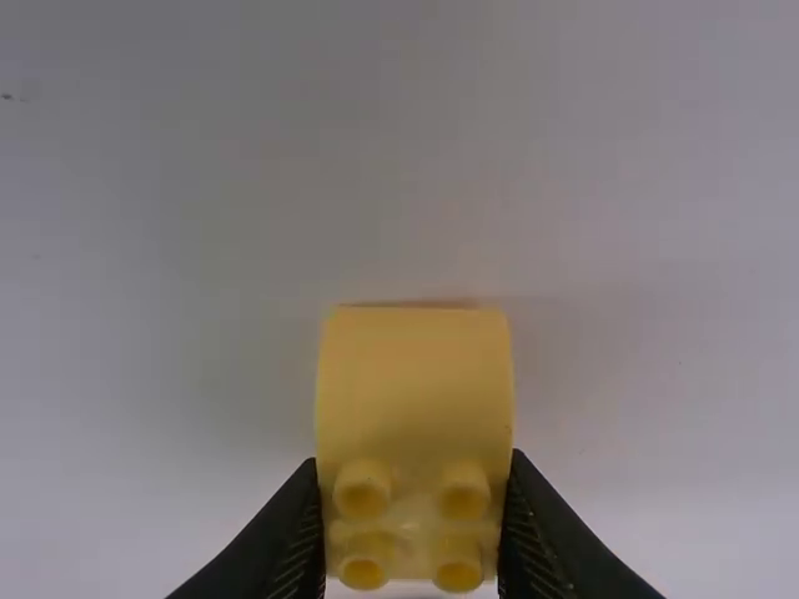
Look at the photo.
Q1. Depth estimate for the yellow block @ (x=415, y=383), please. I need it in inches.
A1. The depth is 3.1 in.

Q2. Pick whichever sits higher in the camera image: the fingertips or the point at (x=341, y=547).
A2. The fingertips are higher in the camera image.

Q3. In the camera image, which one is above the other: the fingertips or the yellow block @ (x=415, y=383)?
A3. In the camera image, the yellow block @ (x=415, y=383) is above the fingertips.

